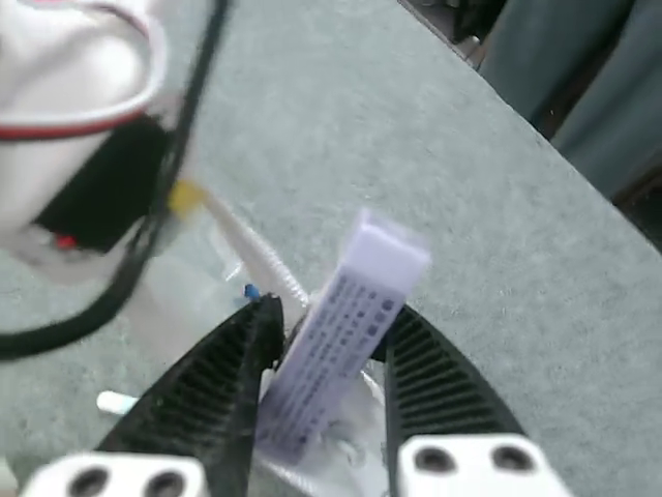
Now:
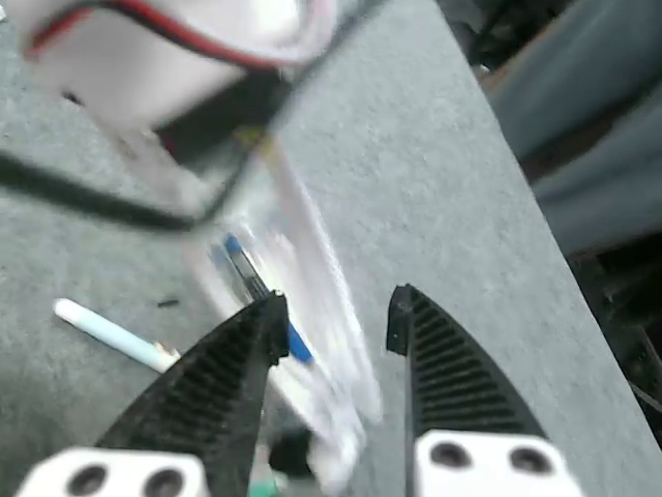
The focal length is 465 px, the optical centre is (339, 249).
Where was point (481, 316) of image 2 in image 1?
[537, 292]
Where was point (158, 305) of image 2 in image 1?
hidden
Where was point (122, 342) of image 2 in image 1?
hidden
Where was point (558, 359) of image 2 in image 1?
[638, 316]
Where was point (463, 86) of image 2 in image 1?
[448, 66]
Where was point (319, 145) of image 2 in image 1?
[316, 169]
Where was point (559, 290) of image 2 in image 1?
[616, 241]
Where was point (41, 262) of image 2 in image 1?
[77, 362]
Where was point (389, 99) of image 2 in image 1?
[375, 103]
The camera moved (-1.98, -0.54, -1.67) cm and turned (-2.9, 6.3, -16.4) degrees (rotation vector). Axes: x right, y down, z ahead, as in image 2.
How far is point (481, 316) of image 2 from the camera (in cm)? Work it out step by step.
In image 1: (537, 292)
Lens distortion: small
Corrected for the turn = (537, 292) rotated by (2.9, -6.3, 16.4) degrees = (463, 312)
Shift in x = 463 − 481 = -18 px
Pixels from centre = 463 − 339 = 124 px
Depth = (focal length × move right − pixels from centre × move ahead) / shift = (465 × (-1.98) − 124 × (-1.67)) / (-18) = (-920.7 − (-207.08)) / (-18) = -713.62 / (-18) = 39.6 cm
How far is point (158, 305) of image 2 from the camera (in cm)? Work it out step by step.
In image 1: hidden, so can't triangulate
Depth by eye ≈ 29.9 cm
